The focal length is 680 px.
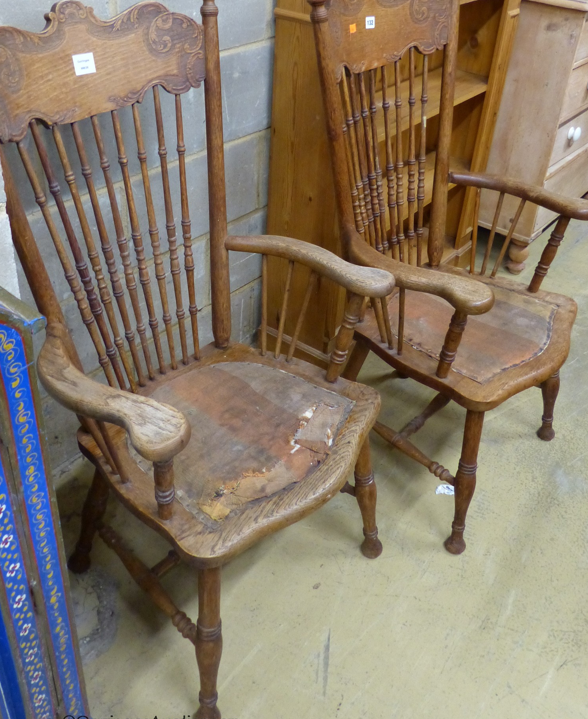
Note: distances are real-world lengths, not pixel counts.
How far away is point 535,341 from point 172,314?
0.94 meters

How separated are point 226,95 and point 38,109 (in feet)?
2.30

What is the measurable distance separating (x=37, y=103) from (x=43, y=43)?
9cm

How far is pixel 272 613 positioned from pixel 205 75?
1133mm

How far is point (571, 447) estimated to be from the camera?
6.63 ft

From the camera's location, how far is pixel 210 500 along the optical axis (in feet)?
3.80

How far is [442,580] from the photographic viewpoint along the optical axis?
162cm

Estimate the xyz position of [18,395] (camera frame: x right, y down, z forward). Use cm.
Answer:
(-31, 4, 76)

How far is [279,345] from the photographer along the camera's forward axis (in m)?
1.44

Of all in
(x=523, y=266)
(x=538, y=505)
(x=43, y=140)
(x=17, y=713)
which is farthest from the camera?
(x=523, y=266)

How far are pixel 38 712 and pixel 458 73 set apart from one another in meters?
2.14

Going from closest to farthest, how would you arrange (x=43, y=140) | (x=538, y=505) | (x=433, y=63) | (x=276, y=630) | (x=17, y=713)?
1. (x=17, y=713)
2. (x=43, y=140)
3. (x=276, y=630)
4. (x=538, y=505)
5. (x=433, y=63)

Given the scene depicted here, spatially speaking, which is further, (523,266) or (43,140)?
(523,266)

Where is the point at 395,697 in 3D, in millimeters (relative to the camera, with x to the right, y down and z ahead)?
(205, 681, 1393)

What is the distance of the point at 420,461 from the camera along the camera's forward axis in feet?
5.65

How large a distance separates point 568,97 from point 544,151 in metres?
0.20

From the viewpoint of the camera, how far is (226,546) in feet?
3.52

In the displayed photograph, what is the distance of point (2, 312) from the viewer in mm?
701

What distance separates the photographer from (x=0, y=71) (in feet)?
3.26

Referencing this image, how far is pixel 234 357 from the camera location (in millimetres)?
1488

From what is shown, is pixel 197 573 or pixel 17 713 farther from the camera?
pixel 197 573

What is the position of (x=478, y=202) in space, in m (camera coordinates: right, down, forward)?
(0.48, -0.41, 1.79)

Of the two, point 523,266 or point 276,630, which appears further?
point 523,266
